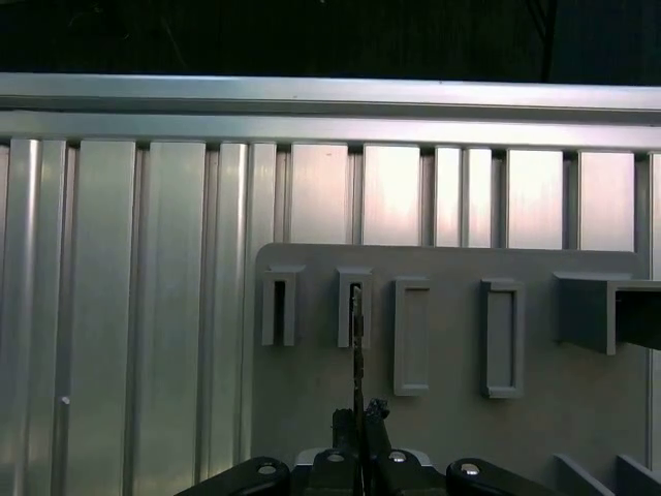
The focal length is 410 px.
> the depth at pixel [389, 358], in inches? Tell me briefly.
Maybe 8.5 inches.
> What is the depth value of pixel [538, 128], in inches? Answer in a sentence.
Its depth is about 8.9 inches.
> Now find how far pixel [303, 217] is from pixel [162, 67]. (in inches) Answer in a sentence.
The distance is about 39.9 inches.
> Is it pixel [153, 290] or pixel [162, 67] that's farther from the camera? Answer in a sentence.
Pixel [162, 67] is further away.
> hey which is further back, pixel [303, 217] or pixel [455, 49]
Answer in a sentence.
That would be pixel [455, 49].
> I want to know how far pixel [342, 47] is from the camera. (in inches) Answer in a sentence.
It's about 40.9 inches away.
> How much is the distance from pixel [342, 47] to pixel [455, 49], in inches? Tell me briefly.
approx 11.5 inches
